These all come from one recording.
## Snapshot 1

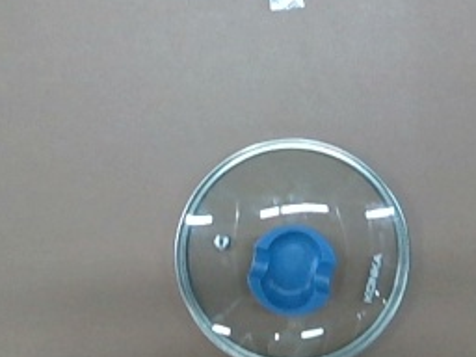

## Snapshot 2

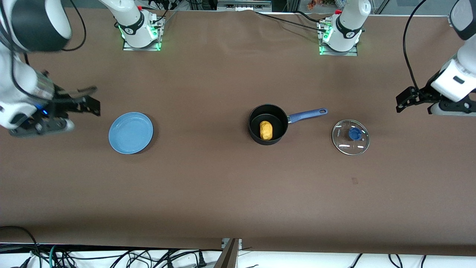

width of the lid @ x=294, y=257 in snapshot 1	17.1cm
